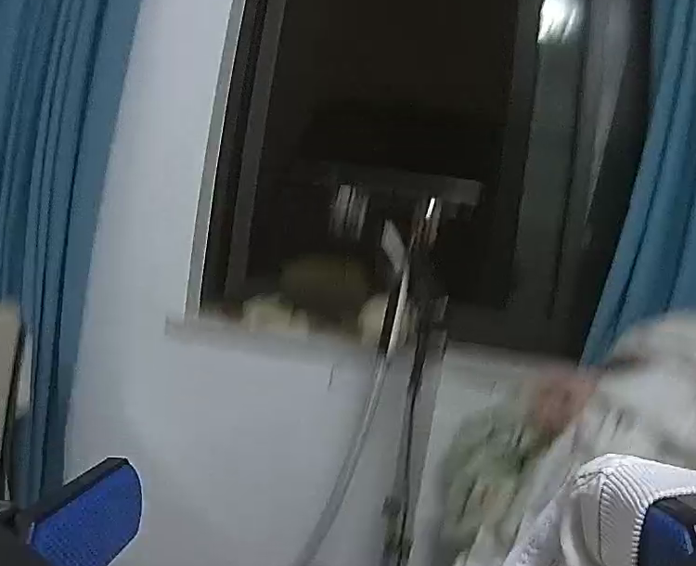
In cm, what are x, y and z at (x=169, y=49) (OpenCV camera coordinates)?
(-46.0, -60.1, 168.2)

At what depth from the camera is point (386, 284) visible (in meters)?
1.760

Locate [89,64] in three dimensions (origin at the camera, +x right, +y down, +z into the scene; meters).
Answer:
(-0.661, -0.561, 1.635)

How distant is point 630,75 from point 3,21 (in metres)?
1.638

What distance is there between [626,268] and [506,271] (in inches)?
13.27

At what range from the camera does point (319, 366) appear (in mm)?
1642

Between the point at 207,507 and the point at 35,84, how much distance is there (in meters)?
1.170

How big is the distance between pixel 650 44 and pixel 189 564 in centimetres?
181.5

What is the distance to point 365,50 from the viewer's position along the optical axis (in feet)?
5.645

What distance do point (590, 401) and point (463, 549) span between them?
0.425 metres

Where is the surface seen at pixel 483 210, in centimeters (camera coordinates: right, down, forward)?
(33.8, -18.4, 172.3)

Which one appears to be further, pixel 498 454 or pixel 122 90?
pixel 122 90

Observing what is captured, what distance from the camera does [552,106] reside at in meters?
1.674

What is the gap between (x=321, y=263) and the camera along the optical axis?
5.815ft

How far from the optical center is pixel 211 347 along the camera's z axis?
5.544ft

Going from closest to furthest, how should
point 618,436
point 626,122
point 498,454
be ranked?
1. point 618,436
2. point 498,454
3. point 626,122

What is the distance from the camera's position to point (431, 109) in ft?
5.633

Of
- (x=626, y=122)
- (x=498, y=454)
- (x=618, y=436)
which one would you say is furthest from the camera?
(x=626, y=122)

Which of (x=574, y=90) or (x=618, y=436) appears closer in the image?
(x=618, y=436)

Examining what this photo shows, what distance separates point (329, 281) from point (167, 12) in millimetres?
826

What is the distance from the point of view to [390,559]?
4.497 ft

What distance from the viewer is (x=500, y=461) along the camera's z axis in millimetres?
1335
